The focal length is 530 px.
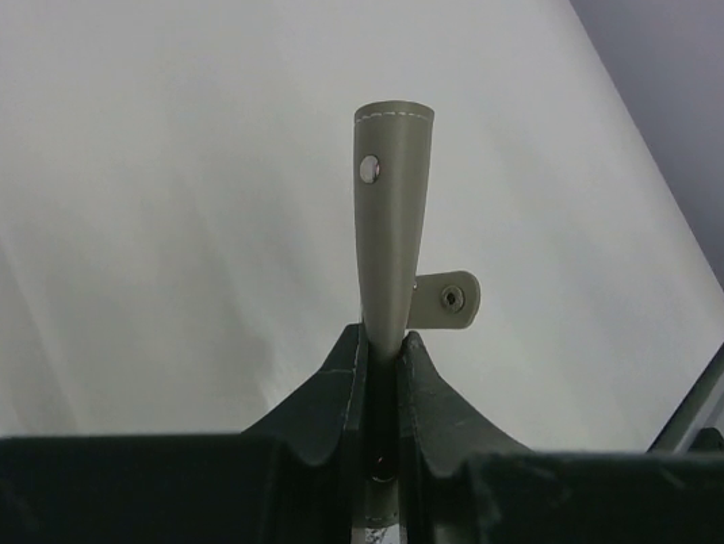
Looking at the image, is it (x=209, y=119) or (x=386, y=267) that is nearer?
(x=386, y=267)

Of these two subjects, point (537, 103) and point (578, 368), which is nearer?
point (578, 368)

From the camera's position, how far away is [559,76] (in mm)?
487

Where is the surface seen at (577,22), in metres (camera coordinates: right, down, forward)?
(0.222, -0.258, 0.537)

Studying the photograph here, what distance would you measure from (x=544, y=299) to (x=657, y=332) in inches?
5.56

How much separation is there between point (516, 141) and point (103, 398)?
13.50 inches

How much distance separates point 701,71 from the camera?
1.704ft

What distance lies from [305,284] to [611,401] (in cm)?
25.5

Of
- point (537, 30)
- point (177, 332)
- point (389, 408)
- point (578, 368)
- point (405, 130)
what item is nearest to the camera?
point (389, 408)

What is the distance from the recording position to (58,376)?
0.214 m

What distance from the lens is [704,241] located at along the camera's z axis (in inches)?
22.62

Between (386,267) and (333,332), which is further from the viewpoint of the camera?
(333,332)

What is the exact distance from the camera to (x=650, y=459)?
0.107 feet

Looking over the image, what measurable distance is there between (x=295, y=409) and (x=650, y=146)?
0.611m

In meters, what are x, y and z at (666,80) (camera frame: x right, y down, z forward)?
(0.322, -0.202, 0.545)

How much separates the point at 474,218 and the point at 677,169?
13.46 inches

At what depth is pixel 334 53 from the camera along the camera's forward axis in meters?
0.345

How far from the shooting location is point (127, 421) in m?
0.222

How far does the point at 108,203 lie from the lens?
0.244 metres

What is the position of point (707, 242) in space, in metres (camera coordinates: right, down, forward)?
(0.384, -0.032, 0.573)

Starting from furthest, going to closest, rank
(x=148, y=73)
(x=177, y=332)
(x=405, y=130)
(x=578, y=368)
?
(x=578, y=368) > (x=148, y=73) > (x=177, y=332) > (x=405, y=130)

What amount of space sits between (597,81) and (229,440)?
1.909 feet

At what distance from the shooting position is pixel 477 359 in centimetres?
33.1
